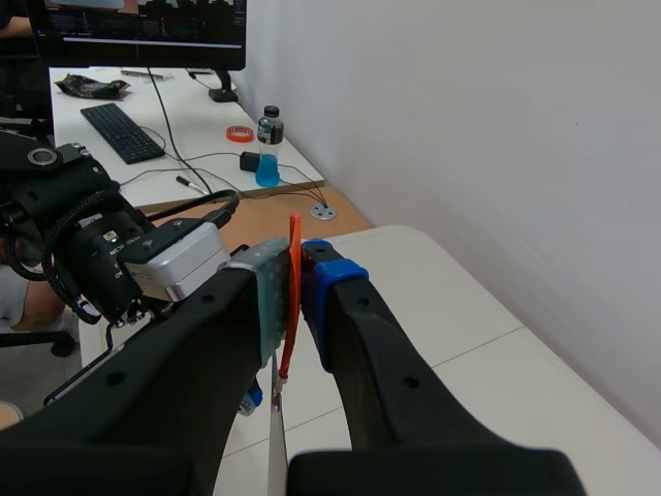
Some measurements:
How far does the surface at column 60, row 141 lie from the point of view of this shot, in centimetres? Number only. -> 116.5
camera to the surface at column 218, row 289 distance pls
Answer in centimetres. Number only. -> 9.3
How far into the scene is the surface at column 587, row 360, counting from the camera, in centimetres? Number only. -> 65.0
